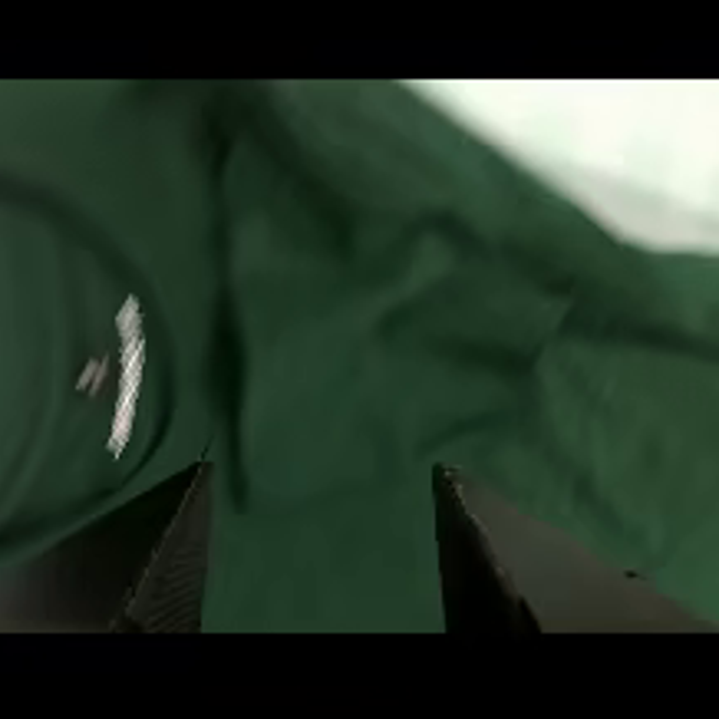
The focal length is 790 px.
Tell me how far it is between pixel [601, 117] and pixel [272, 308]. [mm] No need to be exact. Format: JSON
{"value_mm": 203}
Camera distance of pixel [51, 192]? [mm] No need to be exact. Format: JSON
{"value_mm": 271}
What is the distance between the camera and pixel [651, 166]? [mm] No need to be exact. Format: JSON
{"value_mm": 429}
